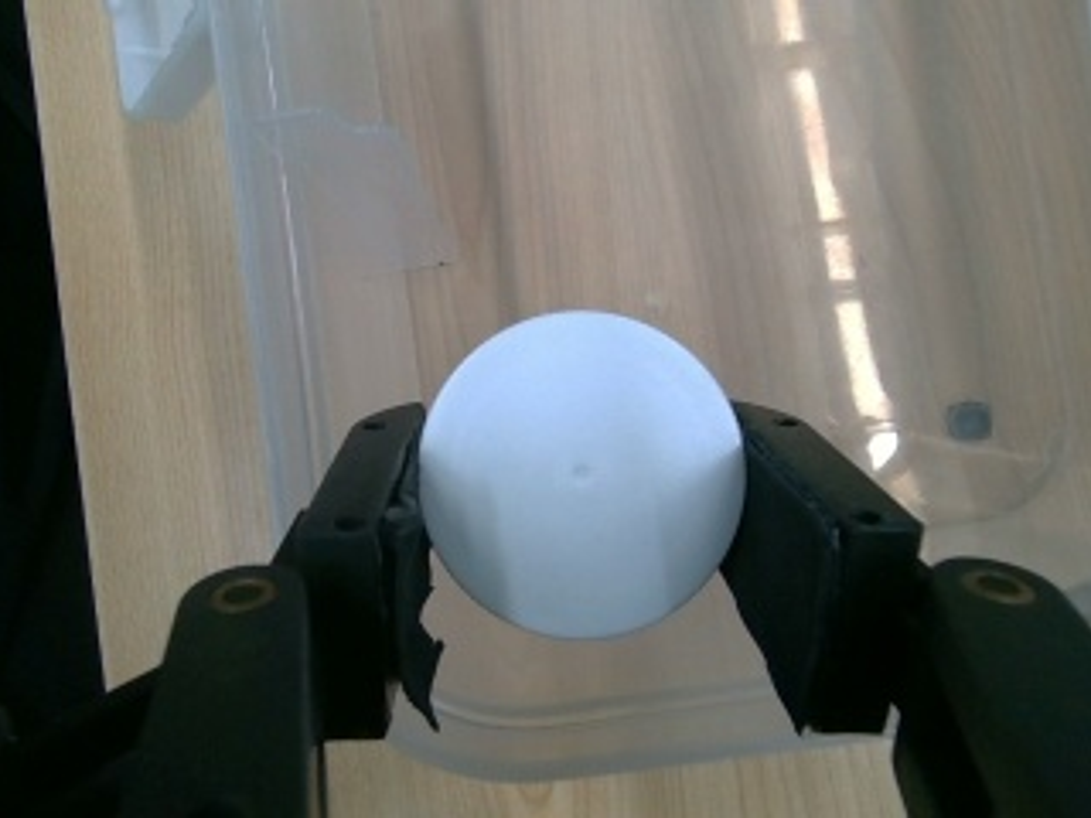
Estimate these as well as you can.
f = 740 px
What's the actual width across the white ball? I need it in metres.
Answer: 0.036
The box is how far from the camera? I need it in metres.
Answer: 0.203
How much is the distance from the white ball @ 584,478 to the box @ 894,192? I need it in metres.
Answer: 0.170
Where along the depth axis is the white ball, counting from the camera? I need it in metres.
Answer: 0.081
